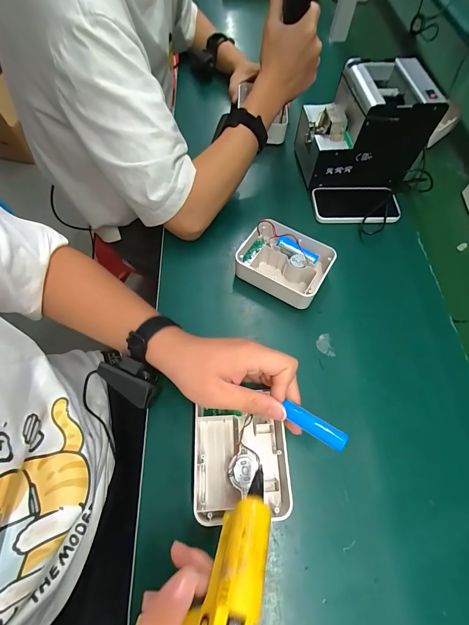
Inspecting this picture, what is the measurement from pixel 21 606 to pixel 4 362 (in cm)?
25.1

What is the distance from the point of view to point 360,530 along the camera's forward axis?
0.307 meters

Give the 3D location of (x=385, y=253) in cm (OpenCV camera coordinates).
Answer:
(25.8, -9.8, 48.3)

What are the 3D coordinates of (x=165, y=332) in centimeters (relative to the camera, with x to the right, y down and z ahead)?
(-7.5, 2.3, 31.6)

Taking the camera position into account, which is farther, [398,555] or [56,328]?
[56,328]

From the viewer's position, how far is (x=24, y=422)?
0.302 m

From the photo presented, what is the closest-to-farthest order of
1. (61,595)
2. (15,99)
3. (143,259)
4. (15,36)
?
(61,595) < (15,36) < (15,99) < (143,259)

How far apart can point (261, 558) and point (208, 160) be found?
0.450 metres

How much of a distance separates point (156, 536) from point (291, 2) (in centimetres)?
65.3

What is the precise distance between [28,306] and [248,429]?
295mm

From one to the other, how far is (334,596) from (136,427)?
339 mm

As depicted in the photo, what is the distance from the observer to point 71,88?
0.357 m

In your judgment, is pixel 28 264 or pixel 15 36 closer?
pixel 28 264

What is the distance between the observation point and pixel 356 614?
27.8cm

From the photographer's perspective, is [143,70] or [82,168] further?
[82,168]

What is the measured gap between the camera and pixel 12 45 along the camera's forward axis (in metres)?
0.391

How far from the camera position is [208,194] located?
0.419m

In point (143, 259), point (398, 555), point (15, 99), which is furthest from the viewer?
point (143, 259)

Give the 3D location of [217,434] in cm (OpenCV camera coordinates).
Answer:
(-2.0, 15.1, 35.1)

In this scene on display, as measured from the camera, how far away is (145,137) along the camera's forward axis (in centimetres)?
36.4

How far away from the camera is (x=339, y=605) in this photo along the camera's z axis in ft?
0.915

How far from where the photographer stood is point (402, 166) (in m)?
0.504

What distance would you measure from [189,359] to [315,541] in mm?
240
